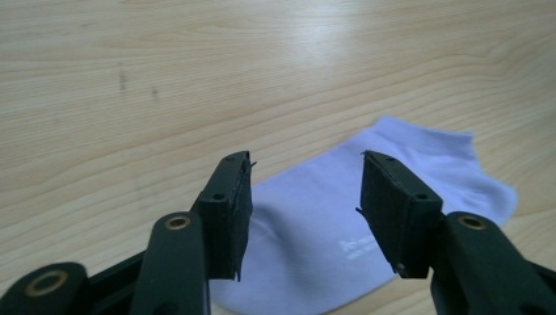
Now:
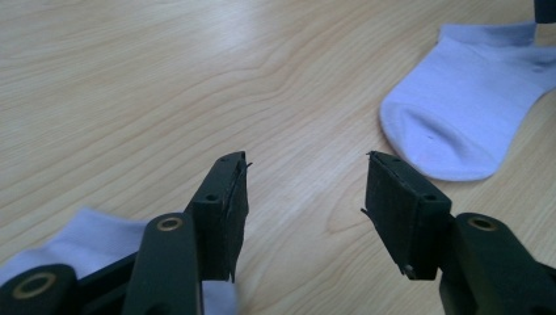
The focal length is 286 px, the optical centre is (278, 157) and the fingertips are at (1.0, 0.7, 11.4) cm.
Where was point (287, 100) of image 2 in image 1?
[510, 85]
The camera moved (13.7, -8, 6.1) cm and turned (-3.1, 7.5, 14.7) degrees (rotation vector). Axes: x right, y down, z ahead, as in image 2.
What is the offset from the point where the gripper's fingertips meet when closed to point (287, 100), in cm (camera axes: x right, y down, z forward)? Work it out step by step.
Match in image 1: (510, 85)
Lens distortion: small
Without the rotation = (510, 85) rotated by (3.1, -7.5, -14.7) degrees = (433, 27)
Disparity in x = 433 − 287 = 146 px
Pixels from centre = 433 − 278 = 155 px
Depth = (focal length × move right − pixels from centre × move ahead) / disparity = (286 × 13.7 − 155 × 6.1) / 146 = (3918.2 − 945.5) / 146 = 2972.7 / 146 = 20.4 cm
Right of the camera = (x − centre x) × depth / focal length = (287 − 278) × 20.4 / 286 = 0.6 cm
Down from the camera = (y − centre y) × depth / focal length = (100 − 157) × 20.4 / 286 = -4.1 cm
From the fingertips = (right, down, depth) − fingertips = (0.6, -4.1, 20.4) − (1.0, 0.7, 11.4) = (-0.4, -4.8, 9.0) cm
Between the fingers? no
